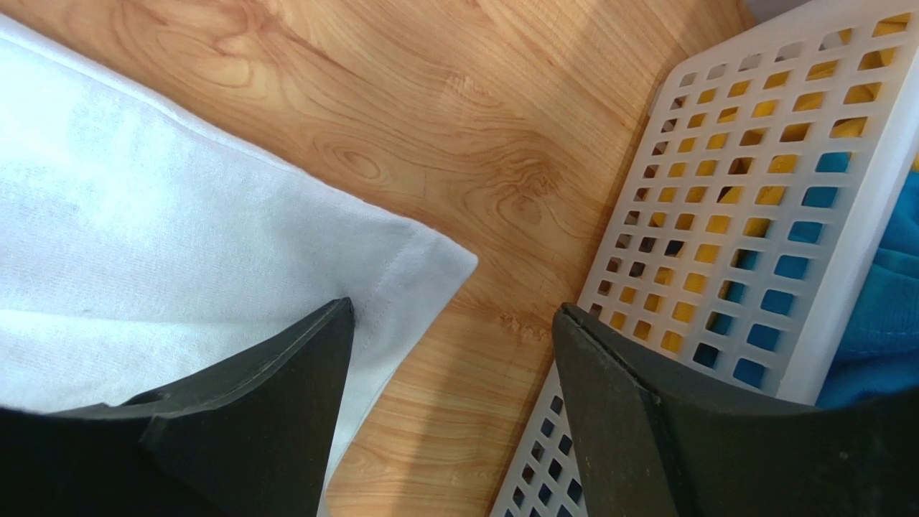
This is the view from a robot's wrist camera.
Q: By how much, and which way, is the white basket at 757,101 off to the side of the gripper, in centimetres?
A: right by 10.4 centimetres
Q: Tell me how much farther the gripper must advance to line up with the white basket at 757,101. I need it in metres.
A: 0.059 metres
